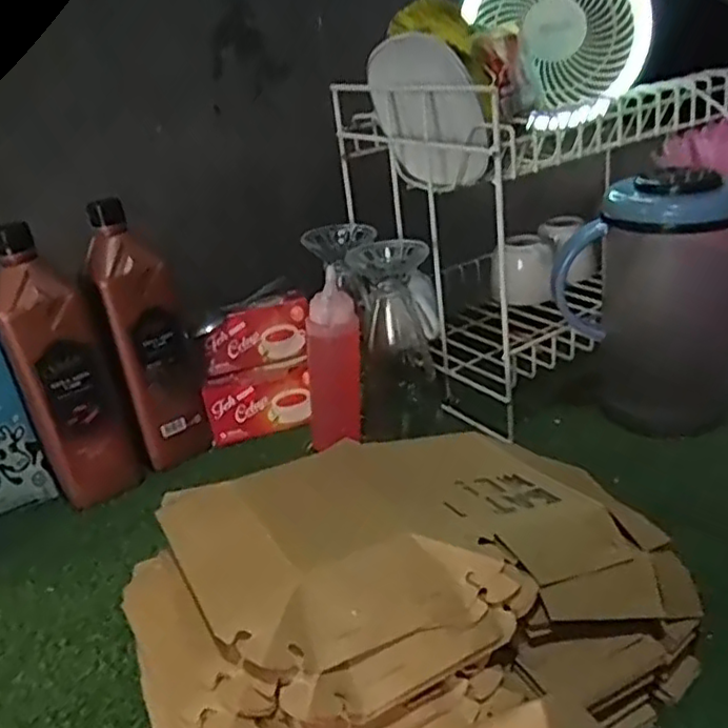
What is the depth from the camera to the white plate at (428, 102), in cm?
66.8
